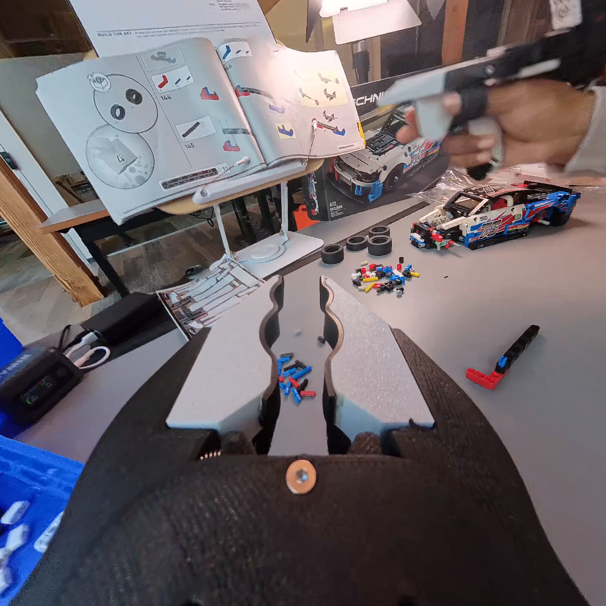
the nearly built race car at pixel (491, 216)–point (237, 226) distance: 322.4 cm
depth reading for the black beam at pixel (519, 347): 24.1 cm
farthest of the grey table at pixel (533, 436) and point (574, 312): point (574, 312)
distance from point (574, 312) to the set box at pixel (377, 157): 49.9 cm
